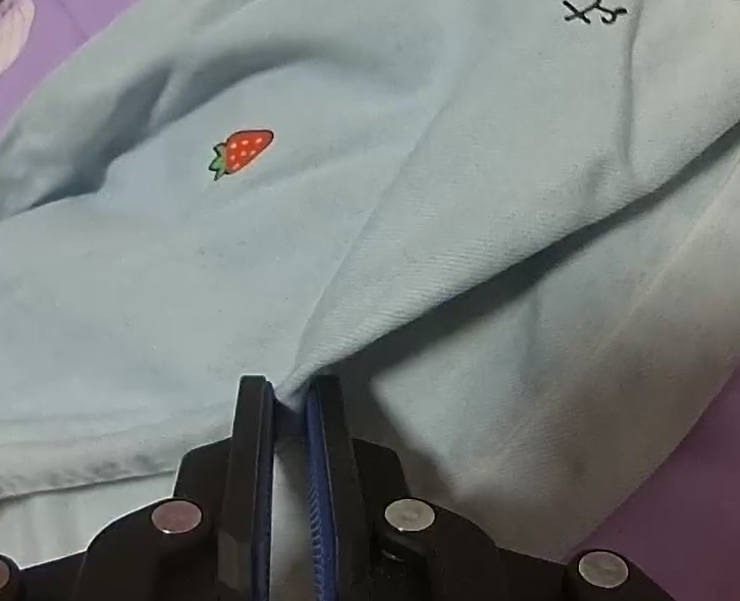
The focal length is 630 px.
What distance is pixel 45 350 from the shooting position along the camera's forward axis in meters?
0.18

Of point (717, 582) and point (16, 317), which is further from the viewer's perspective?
point (16, 317)

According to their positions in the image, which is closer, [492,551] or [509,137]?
[492,551]

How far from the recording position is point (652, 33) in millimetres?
124

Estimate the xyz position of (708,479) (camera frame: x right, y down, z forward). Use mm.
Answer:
(64, 34, 102)

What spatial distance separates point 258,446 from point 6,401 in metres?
0.14

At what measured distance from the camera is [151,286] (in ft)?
0.56

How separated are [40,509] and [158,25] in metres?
0.16

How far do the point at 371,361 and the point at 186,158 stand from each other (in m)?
0.10

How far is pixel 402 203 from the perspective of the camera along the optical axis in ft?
0.43

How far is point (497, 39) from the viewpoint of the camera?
0.466 ft

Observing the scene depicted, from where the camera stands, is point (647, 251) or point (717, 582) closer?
point (717, 582)

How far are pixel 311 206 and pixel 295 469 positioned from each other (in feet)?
0.21

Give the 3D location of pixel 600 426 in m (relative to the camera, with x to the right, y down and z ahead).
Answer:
(0.045, 0.025, 0.115)

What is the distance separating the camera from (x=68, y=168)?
20.8cm

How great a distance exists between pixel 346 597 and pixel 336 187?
0.10 metres

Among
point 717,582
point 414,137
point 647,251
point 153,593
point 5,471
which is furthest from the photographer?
point 5,471

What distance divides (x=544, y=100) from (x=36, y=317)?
0.17 meters

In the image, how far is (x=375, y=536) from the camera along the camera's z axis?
0.267ft

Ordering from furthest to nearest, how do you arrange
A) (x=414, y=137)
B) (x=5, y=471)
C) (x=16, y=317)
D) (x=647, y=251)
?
(x=16, y=317)
(x=5, y=471)
(x=414, y=137)
(x=647, y=251)

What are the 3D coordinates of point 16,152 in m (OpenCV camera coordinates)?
(-0.136, -0.056, 0.211)

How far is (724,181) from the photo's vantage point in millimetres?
114

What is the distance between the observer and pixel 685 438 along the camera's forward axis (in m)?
0.11
